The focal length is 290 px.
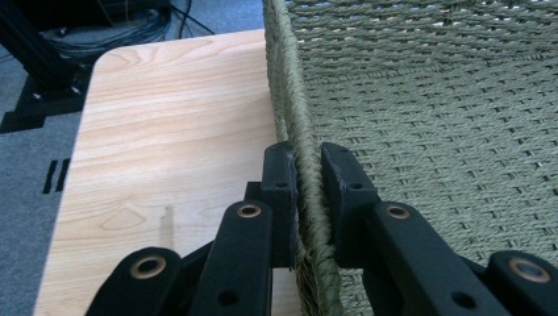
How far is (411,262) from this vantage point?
0.06 metres

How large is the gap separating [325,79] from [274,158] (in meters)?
0.18

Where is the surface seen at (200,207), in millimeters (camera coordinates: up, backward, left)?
(-35, -205, 56)

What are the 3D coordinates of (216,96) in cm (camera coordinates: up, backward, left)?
(5.6, -25.9, 5.7)

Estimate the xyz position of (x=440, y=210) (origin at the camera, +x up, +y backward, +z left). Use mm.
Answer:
(-35, -193, -110)

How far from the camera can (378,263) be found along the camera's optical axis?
71 millimetres

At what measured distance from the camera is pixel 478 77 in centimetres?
25.2

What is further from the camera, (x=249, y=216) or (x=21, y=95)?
(x=21, y=95)

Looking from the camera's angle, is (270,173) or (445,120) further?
(445,120)

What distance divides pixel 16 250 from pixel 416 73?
3.492 ft

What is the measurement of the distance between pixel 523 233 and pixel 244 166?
194 millimetres

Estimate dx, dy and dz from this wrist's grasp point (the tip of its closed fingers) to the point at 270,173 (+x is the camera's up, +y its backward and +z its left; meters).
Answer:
(0.003, 0.025, 0.012)

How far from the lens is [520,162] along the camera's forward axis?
210 millimetres

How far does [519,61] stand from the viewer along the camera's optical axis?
10.23 inches

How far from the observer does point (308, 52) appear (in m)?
0.24

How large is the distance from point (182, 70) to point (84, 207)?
0.488ft

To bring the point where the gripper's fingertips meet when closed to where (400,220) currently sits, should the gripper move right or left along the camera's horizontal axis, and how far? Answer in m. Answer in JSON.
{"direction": "right", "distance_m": 0.020}

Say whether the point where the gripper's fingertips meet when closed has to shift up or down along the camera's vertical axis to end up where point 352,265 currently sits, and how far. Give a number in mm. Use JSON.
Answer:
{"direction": "down", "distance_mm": 23}

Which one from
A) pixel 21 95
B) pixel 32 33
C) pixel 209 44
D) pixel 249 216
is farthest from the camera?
pixel 21 95

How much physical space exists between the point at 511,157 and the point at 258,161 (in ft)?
0.63

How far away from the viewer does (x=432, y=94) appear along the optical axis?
244mm

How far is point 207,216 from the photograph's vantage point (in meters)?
0.20

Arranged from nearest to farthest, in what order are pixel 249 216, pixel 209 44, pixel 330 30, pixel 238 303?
pixel 238 303 < pixel 249 216 < pixel 330 30 < pixel 209 44

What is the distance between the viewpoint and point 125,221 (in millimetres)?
202

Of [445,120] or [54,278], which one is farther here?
[445,120]

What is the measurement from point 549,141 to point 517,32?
0.346 feet

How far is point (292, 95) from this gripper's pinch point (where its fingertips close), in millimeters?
37
